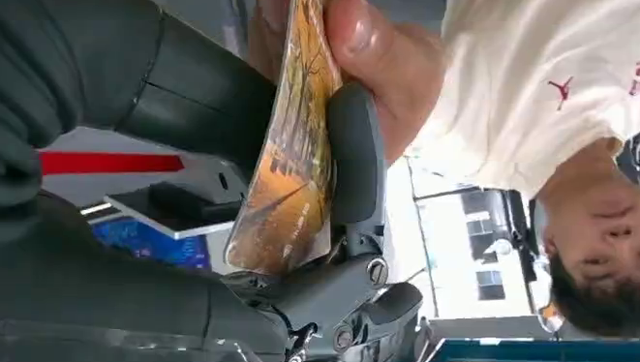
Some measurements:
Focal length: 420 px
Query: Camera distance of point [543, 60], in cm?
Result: 62.6 cm
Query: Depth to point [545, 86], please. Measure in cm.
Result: 63.9 cm
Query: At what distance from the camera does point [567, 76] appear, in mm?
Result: 632 mm
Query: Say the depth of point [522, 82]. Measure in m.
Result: 0.639 m
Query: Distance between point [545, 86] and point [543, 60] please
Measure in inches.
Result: 1.6 in
